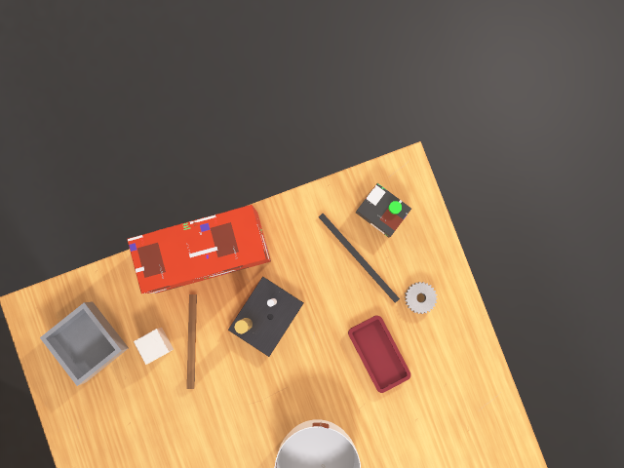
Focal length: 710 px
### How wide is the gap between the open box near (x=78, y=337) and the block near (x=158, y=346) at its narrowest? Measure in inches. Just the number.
0.8

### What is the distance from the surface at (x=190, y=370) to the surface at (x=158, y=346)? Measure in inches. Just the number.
2.4

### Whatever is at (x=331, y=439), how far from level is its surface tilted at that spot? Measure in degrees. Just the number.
0

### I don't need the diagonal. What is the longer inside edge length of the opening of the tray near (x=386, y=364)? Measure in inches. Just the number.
3.5

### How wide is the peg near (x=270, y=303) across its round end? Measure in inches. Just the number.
0.4

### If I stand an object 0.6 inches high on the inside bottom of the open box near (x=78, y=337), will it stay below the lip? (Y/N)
Y

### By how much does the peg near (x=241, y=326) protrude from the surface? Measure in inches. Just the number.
2.7

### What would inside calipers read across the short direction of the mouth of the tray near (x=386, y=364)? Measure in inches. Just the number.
1.7

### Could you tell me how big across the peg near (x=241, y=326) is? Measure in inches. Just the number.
0.7

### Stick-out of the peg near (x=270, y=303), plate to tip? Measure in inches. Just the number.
2.7

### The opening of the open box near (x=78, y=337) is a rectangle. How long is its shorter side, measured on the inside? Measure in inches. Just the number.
2.6

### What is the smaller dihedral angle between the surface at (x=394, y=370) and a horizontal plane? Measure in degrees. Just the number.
0

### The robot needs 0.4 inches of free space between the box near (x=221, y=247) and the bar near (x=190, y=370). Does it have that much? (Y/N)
Y

